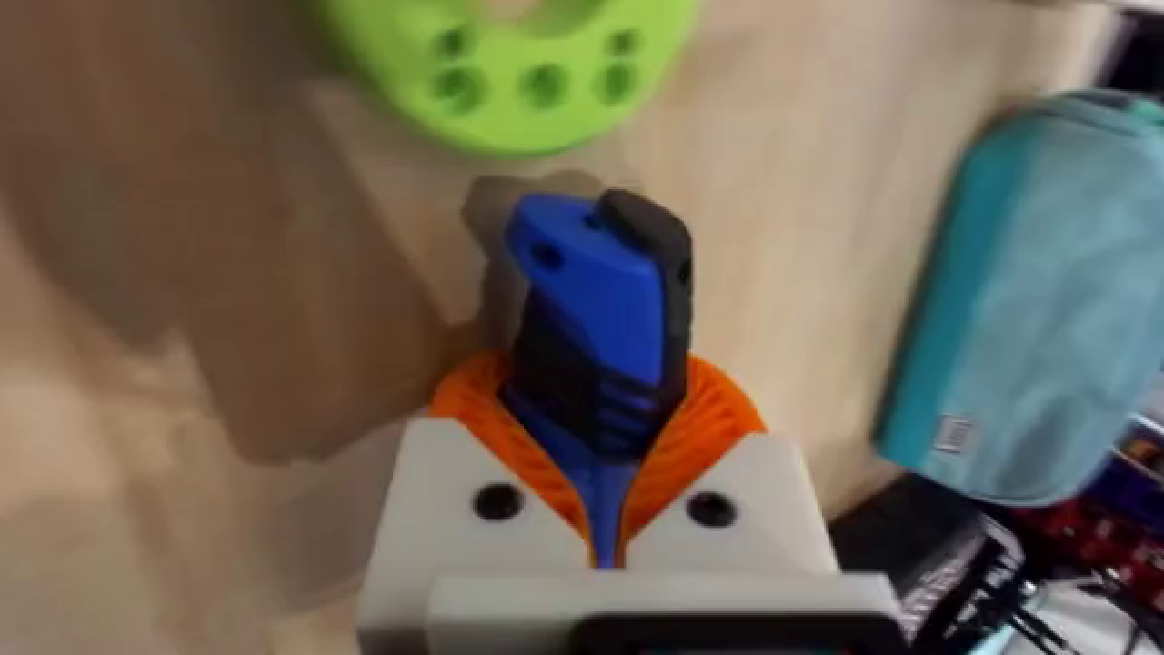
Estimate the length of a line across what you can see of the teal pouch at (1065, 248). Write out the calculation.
Physical span ≈ 22.8 cm
Opposite edges: (985, 498), (1115, 93)
Span in pixels = √((1115 − 985)² + (498 − 93)²) = 425 px
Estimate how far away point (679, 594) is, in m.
0.099
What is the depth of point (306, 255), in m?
0.144
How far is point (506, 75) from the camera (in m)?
0.128
